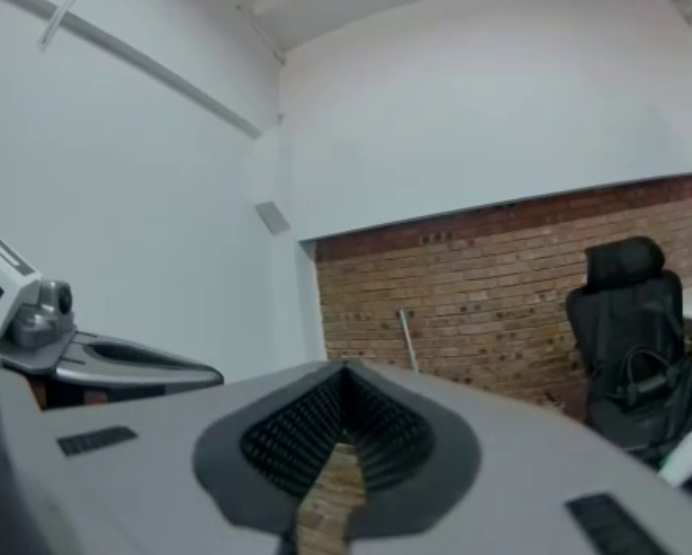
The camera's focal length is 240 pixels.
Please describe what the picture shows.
The picture shows a wide-angle view over a grey and black gripper in a room with white walls, a section of exposed brick, a thin pole leaning against the brick, and a black office chair on the right.
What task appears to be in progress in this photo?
No specific task is evident, as the gripper does not appear to be handling any object.
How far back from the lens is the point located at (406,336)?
50.8 inches
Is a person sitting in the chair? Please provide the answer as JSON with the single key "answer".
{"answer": "no"}
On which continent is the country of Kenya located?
Kenya is located in Africa.
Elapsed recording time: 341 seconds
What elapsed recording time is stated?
The stated elapsed recording time is 341 seconds.
